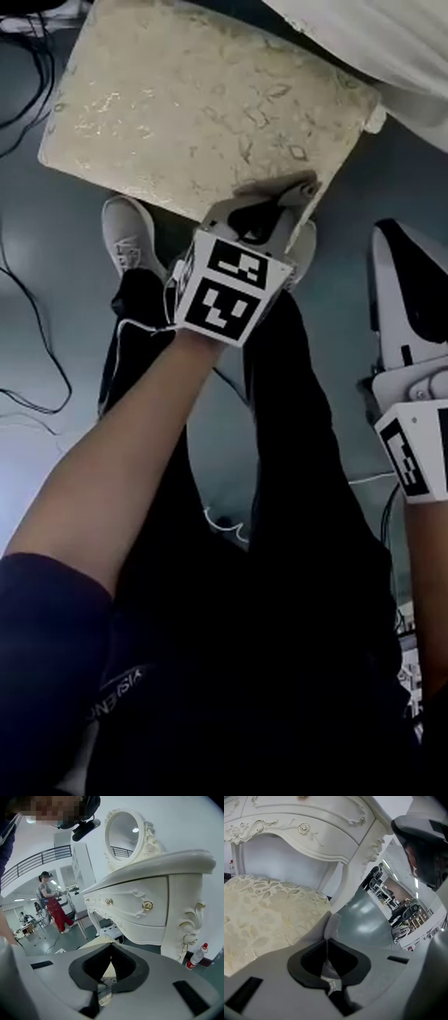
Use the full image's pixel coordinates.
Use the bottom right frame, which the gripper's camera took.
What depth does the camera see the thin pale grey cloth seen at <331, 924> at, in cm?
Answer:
10.9 centimeters
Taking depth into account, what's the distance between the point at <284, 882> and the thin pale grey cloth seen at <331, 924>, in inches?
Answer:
6.7 inches
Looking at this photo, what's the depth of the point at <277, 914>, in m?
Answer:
0.091 meters
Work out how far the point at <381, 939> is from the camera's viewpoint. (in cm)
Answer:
110.5 centimeters
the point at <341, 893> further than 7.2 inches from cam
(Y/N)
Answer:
Y
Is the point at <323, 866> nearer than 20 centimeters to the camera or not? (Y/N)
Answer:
N
